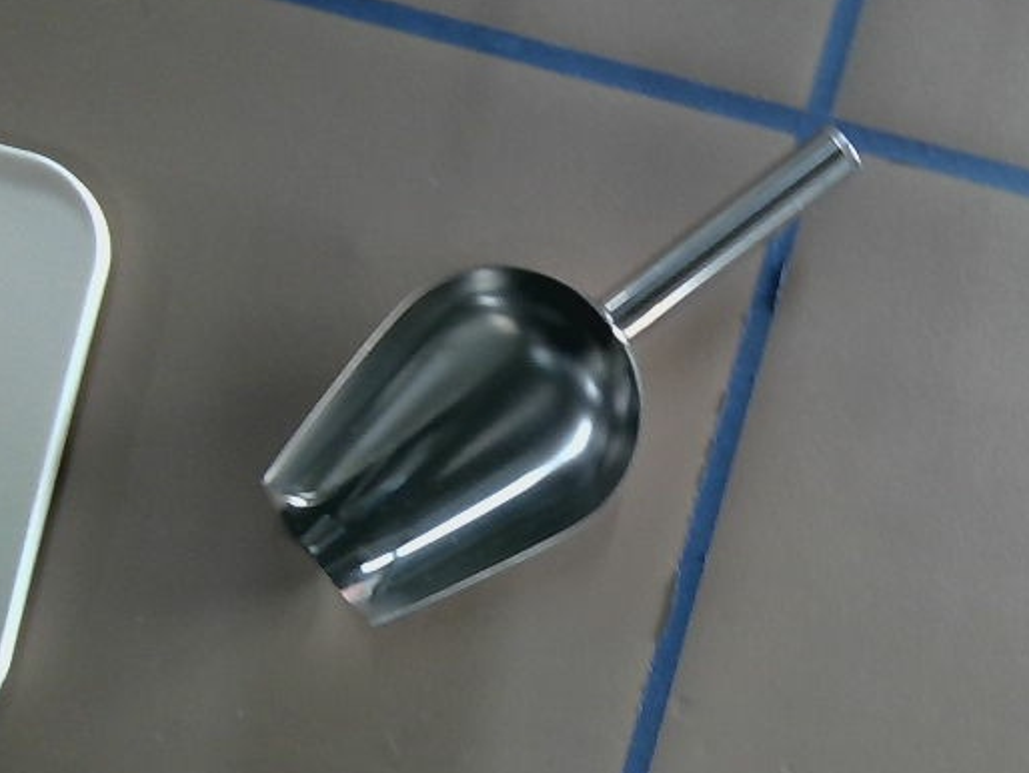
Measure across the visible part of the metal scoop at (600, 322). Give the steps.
Physical size ~ 23.3 cm
Edges: (315, 557), (834, 130)
Apparent size = sqrt((834 - 315)**2 + (557 - 130)**2) = 672 px
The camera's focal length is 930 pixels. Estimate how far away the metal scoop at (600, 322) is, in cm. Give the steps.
Depth = focal length * physical size / apparent size = 930 * 23.3 / 672 = 32.2 cm
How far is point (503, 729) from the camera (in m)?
0.36
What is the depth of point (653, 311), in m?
0.31
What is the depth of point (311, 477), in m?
0.33
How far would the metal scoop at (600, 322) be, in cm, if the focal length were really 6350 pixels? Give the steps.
Depth = focal length * physical size / apparent size = 6350 * 23.3 / 672 = 220.2 cm
